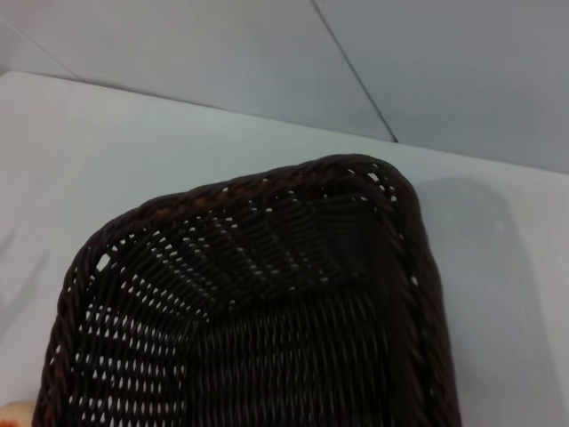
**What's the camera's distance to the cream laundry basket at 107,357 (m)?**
No cream laundry basket in this image.

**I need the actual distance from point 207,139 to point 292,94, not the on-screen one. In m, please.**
0.120

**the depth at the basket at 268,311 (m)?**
0.368

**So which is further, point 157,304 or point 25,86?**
point 25,86

